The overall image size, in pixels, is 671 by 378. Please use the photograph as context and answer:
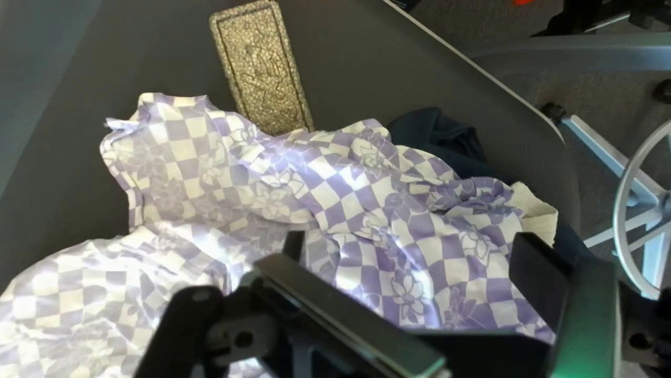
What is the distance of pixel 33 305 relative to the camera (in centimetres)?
24.2

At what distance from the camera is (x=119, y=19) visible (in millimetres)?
270

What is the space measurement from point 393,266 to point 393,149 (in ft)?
0.246

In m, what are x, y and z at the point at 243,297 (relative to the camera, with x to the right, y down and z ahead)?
(-0.027, 0.031, 0.110)

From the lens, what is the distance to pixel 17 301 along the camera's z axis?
241 mm

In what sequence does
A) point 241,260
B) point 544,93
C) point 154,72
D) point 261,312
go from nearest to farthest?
point 261,312
point 241,260
point 154,72
point 544,93

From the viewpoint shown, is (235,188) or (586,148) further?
(586,148)

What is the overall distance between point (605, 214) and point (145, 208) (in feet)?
4.161

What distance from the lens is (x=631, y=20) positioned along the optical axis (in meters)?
0.277

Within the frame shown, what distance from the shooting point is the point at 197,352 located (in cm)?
8.1

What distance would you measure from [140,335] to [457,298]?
202 millimetres

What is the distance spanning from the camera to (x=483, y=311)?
8.81 inches

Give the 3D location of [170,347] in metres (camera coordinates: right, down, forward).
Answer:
(-0.035, 0.033, 0.082)

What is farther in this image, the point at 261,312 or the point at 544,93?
the point at 544,93

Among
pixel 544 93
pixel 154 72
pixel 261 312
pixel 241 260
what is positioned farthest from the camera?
pixel 544 93

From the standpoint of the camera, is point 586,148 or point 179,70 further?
point 586,148

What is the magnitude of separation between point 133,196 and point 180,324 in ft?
0.634

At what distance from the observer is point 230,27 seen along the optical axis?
0.242 meters

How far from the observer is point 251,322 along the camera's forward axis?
4.20 inches

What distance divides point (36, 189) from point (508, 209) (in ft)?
1.123

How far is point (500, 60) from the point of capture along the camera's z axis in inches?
11.97

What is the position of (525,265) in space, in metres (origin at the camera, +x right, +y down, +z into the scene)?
(0.075, 0.029, 0.152)

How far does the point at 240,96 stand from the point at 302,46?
0.063 meters
